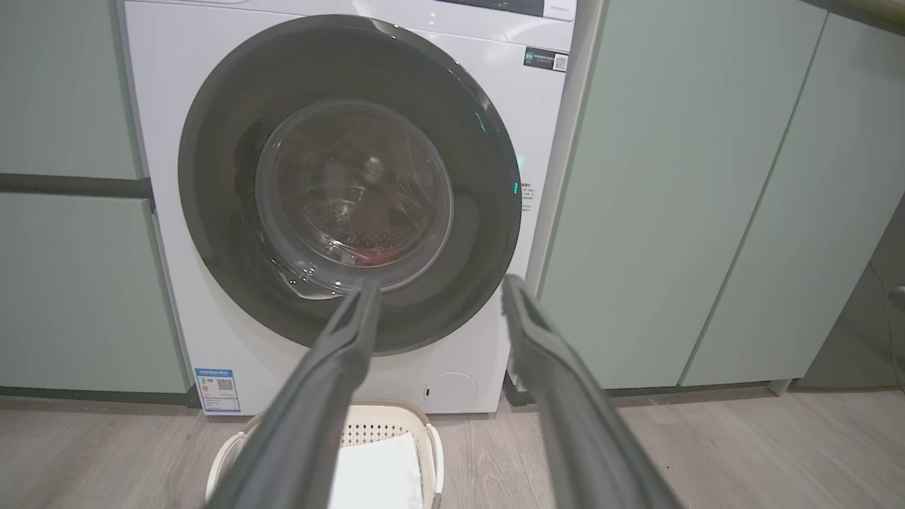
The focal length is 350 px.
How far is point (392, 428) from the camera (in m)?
0.621
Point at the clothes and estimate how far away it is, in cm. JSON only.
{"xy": [368, 257], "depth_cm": 61.6}
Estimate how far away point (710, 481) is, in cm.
68.1
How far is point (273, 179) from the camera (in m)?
0.544
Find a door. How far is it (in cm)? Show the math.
Pixel: (218, 155)
Edge pixels: (179, 167), (520, 199)
Size in pixels = sqrt((520 - 179)**2 + (199 - 167)**2) = 342 px
Actual size ~ 49.4 cm
Depth = focal length * actual size / size in pixels = 350 * 49.4 / 342 = 50.6 cm
